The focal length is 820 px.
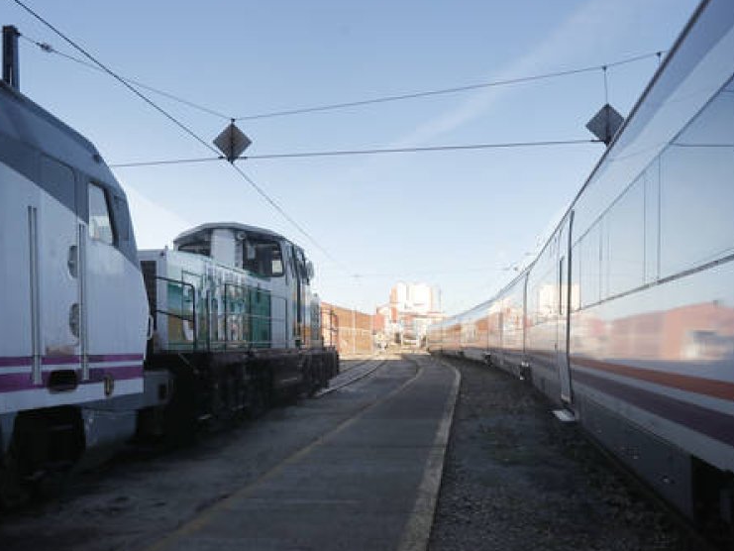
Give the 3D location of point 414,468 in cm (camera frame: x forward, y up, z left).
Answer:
(903, -213, -53)

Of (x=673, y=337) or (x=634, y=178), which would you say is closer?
(x=673, y=337)

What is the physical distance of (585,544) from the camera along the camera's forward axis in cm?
605

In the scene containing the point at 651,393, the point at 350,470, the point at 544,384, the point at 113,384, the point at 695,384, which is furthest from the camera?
the point at 544,384

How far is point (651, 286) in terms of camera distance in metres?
5.75

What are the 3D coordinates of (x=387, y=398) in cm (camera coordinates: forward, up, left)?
(1841, -277, -47)

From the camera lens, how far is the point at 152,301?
10.9 m

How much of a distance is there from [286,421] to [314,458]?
4.68 meters

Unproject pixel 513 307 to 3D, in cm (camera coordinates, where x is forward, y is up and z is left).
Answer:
(2303, -91, -413)

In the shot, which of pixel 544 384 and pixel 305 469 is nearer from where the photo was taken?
pixel 305 469

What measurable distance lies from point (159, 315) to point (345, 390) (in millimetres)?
11341

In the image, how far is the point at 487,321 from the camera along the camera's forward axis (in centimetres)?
3266

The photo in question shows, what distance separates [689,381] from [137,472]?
6690mm

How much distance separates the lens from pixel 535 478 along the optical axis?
8.74 meters

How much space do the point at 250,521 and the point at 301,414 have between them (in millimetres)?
8921

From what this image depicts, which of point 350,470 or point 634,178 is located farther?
point 350,470

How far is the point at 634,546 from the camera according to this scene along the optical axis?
5976mm

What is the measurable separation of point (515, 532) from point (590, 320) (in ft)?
9.89

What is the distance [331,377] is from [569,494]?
15198 millimetres

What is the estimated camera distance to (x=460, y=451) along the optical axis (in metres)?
10.6

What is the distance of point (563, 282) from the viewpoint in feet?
38.1

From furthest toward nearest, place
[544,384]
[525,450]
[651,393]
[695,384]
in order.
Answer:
[544,384] → [525,450] → [651,393] → [695,384]

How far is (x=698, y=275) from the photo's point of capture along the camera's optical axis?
4506 millimetres
